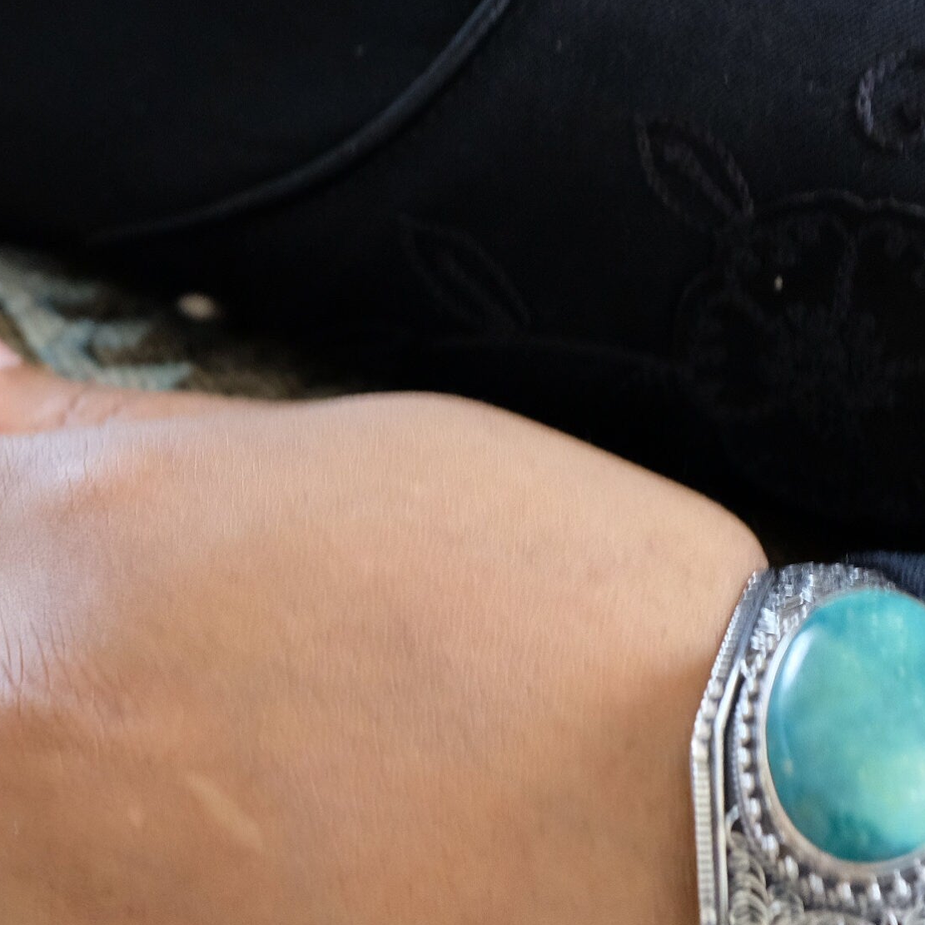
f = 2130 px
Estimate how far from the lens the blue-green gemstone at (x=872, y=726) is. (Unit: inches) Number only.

8.6

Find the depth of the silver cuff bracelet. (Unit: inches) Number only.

8.7

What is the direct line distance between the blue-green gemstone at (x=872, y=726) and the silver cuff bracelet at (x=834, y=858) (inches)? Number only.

0.6

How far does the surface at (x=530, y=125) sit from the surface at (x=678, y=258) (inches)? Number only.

1.0

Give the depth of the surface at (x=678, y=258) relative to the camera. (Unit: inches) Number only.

10.5

